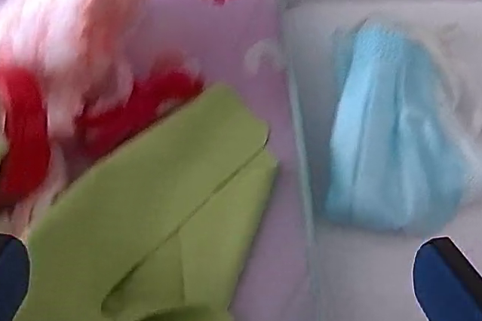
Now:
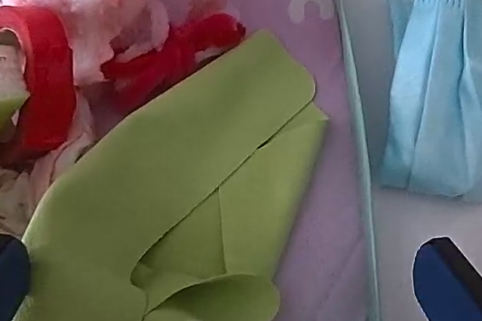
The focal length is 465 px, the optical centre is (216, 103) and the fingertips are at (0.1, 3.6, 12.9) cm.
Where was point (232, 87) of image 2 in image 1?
[191, 135]
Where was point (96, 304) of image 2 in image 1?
out of view
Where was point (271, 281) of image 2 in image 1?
[226, 309]
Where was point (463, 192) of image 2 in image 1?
[402, 227]
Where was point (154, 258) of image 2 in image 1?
[122, 291]
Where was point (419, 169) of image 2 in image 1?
[359, 207]
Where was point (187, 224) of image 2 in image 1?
[151, 260]
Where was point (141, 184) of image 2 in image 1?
[110, 225]
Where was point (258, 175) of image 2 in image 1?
[214, 216]
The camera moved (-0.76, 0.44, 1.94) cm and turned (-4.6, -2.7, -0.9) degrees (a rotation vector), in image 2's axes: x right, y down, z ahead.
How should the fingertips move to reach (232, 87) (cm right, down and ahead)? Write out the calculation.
Same point in image 1: (191, 135)
Lens distortion: small
Without the rotation = (191, 135) rotated by (4.6, 2.7, 0.9) degrees = (213, 97)
Shift in x = 213 - 232 = -19 px
Pixels from centre = 213 - 216 = -3 px
Depth = (focal length * move right - pixels from centre * move ahead) / shift = (465 * (-0.76) - (-3) * 1.94) / (-19) = (-353.4 - (-5.82)) / (-19) = -347.58 / (-19) = 18.3 cm
Right of the camera = (x - centre x) * depth / focal length = (232 - 216) * 18.3 / 465 = 0.6 cm
Down from the camera = (y - centre y) * depth / focal length = (87 - 103) * 18.3 / 465 = -0.6 cm
From the fingertips = (right, down, depth) - fingertips = (0.6, -0.6, 18.3) - (0.1, 3.6, 12.9) = (0.5, -4.2, 5.4) cm
Between the fingers? no
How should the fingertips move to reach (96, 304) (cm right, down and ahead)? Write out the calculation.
Same point in image 1: out of view, so can't triangulate
Depth by eye ≈ 11.3 cm
Right of the camera ≈ -3.2 cm
Down from the camera ≈ 5.4 cm
From the fingertips = (right, down, depth) - fingertips = (-3.2, 5.4, 11.3) - (0.1, 3.6, 12.9) = (-3.3, 1.8, -1.6) cm
Between the fingers? maybe
